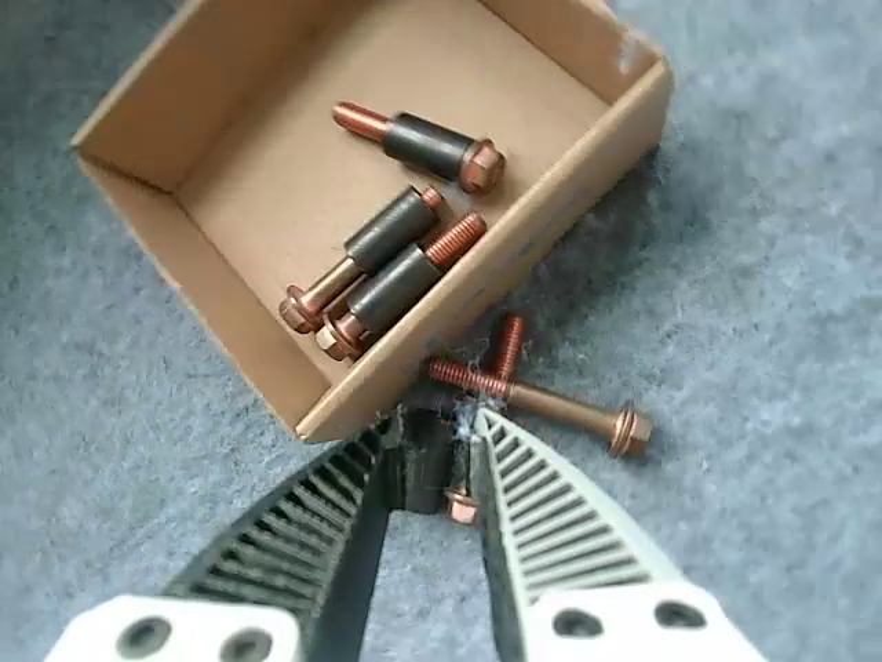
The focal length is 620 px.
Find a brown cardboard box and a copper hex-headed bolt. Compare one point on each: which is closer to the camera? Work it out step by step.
Brown cardboard box: pixel (215, 148), depth: about 27.3 cm
Copper hex-headed bolt: pixel (460, 159), depth: about 21.8 cm
Comparison: 21.8 < 27.3
Closer: copper hex-headed bolt
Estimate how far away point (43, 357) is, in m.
0.292
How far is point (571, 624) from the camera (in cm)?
7.8
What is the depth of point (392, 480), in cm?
12.2
